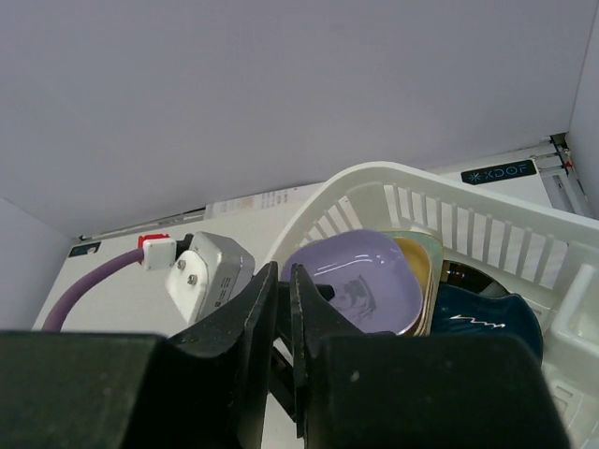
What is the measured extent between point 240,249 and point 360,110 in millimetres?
477

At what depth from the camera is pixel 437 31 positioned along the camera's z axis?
19.78 inches

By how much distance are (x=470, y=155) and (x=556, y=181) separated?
0.146m

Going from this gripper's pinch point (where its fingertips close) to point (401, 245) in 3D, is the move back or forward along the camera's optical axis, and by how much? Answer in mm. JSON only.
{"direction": "forward", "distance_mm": 285}

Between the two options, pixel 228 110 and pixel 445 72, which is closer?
pixel 445 72

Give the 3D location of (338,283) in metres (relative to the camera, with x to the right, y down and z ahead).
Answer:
(0.044, 0.062, 0.423)

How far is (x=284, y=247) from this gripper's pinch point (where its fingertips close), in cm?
35.6

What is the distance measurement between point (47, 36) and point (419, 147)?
64.0 cm

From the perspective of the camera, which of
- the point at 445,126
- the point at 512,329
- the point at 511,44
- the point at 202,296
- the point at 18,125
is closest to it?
the point at 202,296

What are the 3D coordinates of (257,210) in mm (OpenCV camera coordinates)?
(-91, -44, 801)

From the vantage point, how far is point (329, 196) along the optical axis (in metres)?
0.530

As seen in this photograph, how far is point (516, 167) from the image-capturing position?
0.622m

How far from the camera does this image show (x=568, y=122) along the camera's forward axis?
0.597m

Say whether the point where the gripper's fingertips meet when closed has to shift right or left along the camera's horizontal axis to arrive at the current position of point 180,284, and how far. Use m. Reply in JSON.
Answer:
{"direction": "left", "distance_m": 0.063}

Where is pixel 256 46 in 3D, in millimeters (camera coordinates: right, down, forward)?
(-64, -275, 546)

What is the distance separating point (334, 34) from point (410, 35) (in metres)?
0.106

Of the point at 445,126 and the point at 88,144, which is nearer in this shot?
the point at 445,126

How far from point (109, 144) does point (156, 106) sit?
0.165m

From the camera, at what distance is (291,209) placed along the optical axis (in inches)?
29.95

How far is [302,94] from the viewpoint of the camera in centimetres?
60.7

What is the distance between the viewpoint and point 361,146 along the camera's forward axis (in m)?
0.690

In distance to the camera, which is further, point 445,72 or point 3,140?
point 3,140

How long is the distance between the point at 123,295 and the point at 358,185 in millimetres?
590

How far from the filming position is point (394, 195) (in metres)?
0.532

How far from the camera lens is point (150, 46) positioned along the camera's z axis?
558mm

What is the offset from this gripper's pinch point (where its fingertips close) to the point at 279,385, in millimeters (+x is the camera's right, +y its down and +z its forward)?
(-8, 90, 101)

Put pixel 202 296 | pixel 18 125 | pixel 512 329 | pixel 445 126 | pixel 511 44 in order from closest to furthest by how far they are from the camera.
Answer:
pixel 202 296 < pixel 512 329 < pixel 511 44 < pixel 445 126 < pixel 18 125
